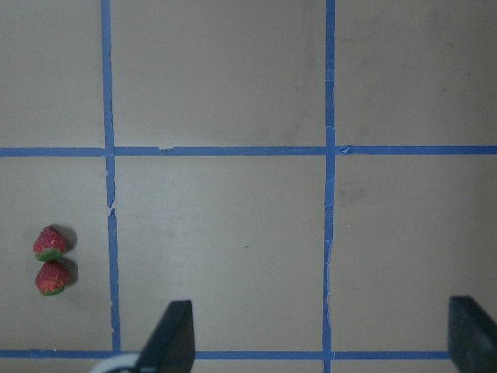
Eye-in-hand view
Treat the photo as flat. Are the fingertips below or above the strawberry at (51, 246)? below
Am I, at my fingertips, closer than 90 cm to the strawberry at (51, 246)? yes
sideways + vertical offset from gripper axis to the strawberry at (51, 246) 26.7 cm to the left, then 6.8 cm down
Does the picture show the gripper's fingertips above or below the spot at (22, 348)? above
